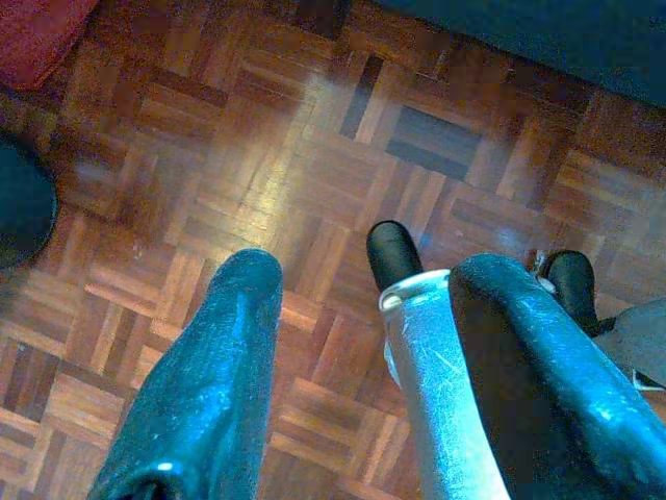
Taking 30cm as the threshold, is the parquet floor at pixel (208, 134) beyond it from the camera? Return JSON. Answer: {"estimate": true}
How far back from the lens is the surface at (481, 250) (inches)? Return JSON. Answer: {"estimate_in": 25.8}
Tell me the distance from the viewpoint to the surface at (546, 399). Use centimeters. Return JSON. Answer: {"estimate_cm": 6.1}
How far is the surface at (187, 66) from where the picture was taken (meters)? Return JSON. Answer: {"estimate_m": 0.657}
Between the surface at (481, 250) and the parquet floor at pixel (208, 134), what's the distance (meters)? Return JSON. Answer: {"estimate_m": 0.464}
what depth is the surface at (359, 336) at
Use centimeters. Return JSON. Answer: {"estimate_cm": 68.0}
